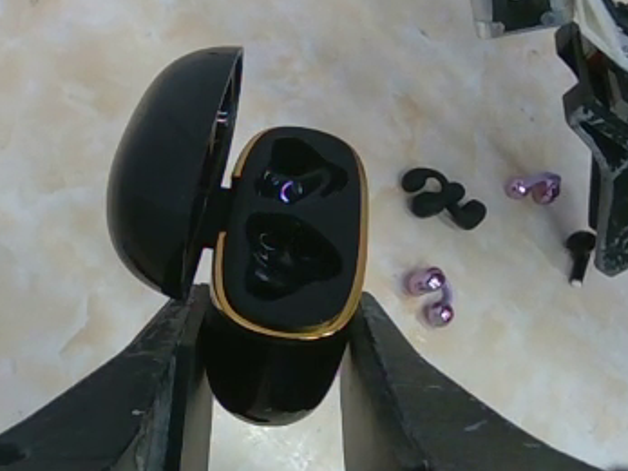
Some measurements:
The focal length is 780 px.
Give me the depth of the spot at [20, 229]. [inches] approximately 12.6 inches
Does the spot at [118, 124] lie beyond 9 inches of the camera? yes
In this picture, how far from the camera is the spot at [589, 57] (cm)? approximately 35.4 centimeters
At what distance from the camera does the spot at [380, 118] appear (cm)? approximately 42.5 centimeters
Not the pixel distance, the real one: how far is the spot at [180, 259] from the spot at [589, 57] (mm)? approximately 296 millimeters
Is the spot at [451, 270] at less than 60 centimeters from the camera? yes
